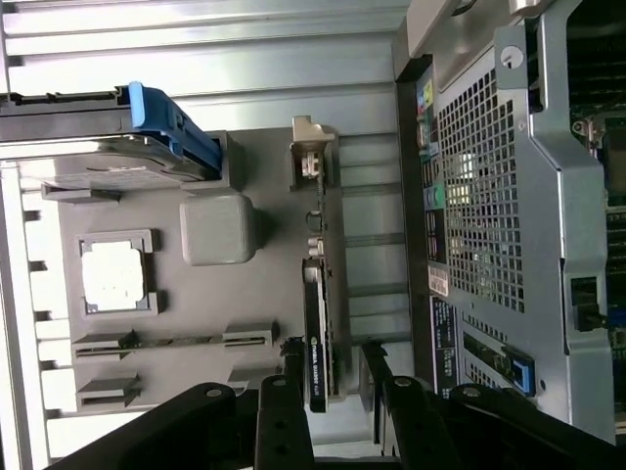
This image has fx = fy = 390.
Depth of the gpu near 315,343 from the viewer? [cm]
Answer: 22.8 centimeters.
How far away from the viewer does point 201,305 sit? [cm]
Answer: 29.7 centimeters.
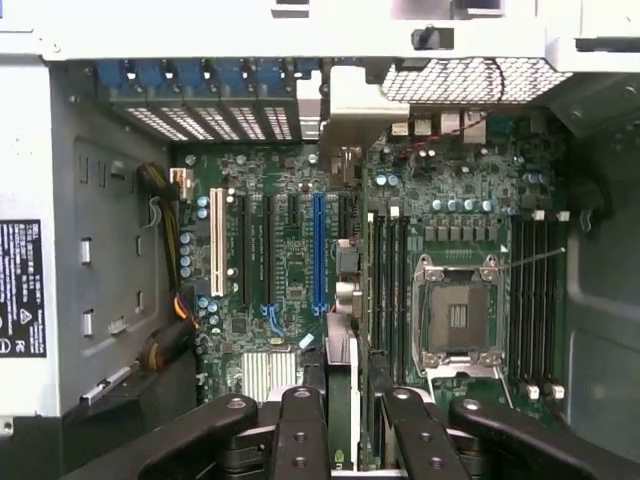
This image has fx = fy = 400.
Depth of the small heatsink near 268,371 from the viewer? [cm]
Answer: 32.4 centimeters.
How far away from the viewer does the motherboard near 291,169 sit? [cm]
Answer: 32.4 centimeters.
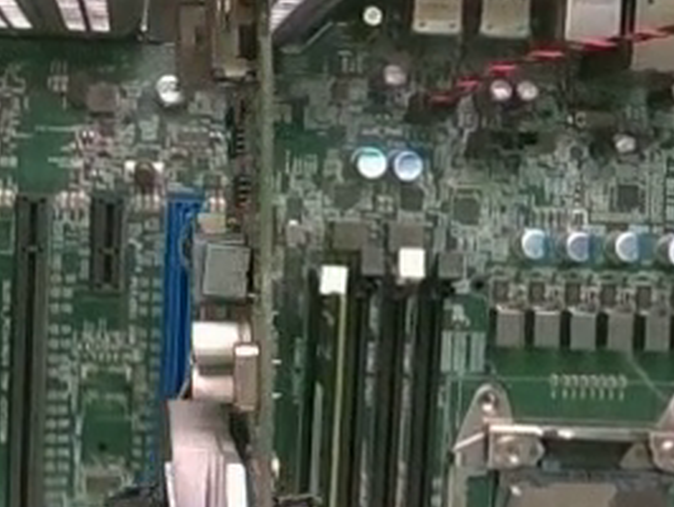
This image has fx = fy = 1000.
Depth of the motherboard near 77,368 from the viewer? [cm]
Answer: 26.9 centimeters.
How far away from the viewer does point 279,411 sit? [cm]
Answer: 28.0 centimeters.
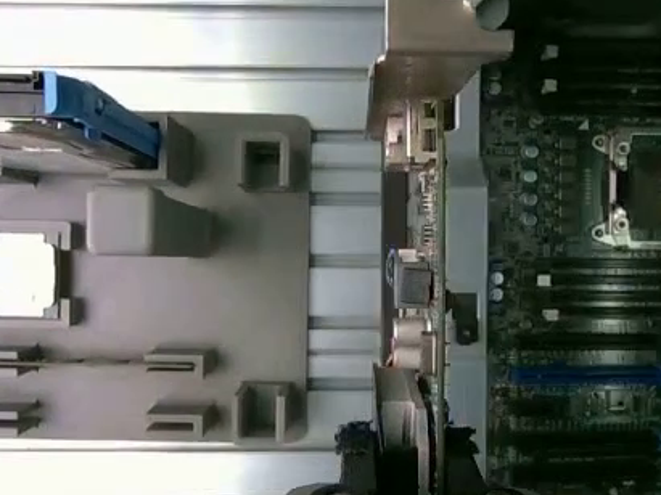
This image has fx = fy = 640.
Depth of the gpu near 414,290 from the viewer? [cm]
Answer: 14.8 centimeters.
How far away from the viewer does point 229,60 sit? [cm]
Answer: 40.9 centimeters.
